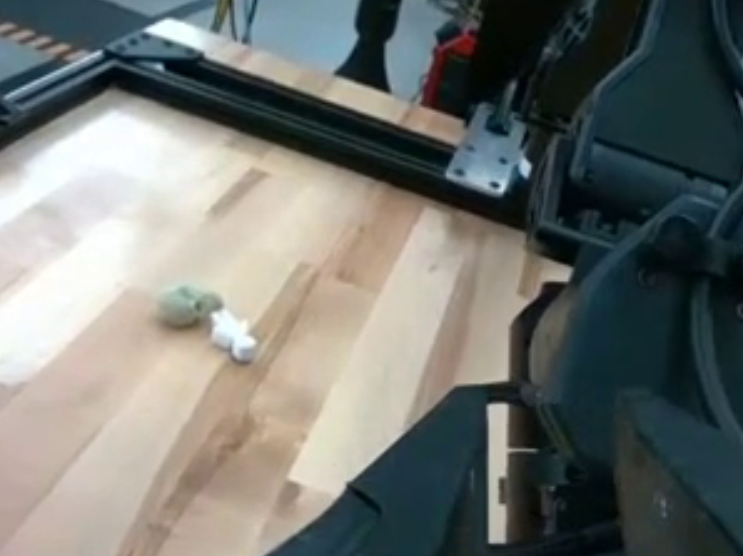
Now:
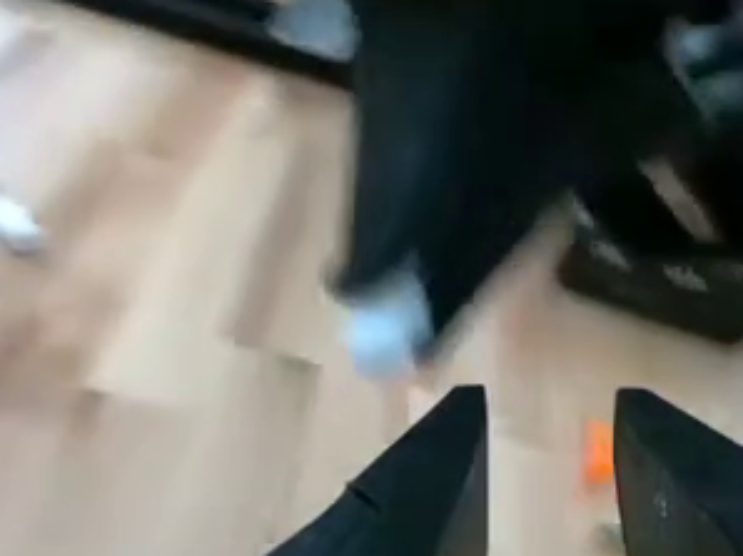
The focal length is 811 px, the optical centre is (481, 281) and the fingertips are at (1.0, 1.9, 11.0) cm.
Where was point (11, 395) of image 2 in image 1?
[231, 481]
